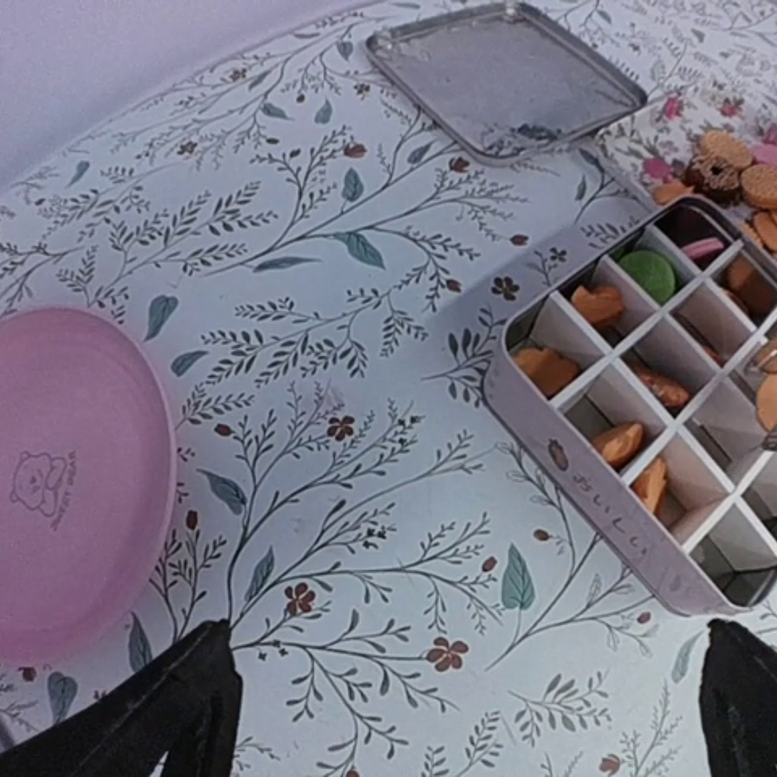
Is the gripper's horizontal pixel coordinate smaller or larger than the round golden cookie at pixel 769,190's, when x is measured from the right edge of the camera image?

larger

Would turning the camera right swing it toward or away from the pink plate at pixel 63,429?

away from

